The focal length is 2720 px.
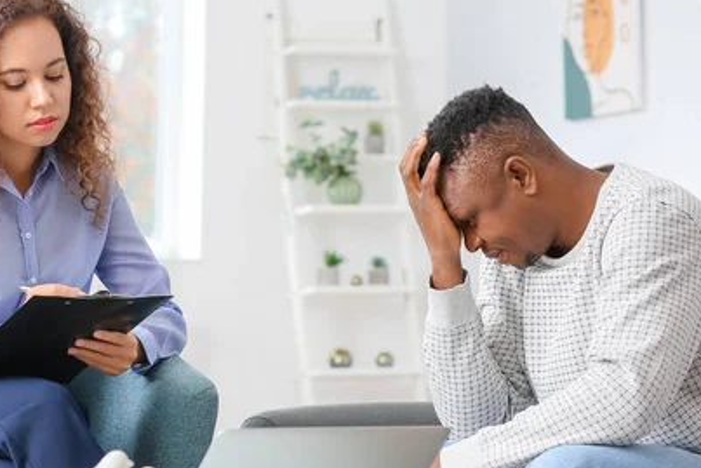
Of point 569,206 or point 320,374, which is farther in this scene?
point 320,374

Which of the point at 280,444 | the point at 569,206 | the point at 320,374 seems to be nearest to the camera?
the point at 280,444

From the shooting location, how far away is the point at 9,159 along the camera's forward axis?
15.3 feet

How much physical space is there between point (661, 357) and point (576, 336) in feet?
1.29

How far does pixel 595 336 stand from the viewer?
329cm

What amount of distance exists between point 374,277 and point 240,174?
0.57m

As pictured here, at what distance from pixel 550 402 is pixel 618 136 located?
15.9 feet

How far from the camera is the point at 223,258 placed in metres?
8.91

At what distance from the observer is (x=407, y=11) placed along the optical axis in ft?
30.9

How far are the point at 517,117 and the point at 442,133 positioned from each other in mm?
100

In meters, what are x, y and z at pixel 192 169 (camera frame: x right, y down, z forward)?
(-0.52, -0.21, 9.02)

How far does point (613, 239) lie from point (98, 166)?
163cm

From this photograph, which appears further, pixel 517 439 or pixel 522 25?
pixel 522 25

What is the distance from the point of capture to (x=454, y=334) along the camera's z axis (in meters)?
3.71

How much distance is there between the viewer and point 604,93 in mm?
8138

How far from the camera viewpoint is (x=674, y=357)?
320 cm

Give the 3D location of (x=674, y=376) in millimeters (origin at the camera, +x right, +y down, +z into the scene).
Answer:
(380, 168, 3204)

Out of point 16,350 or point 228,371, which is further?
point 228,371

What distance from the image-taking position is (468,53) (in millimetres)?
9304

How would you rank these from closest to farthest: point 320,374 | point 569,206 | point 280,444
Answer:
1. point 280,444
2. point 569,206
3. point 320,374

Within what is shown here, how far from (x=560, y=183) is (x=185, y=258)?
5441 mm

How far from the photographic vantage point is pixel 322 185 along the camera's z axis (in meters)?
9.24

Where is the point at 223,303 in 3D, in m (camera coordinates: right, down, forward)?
(-0.41, 0.23, 8.87)
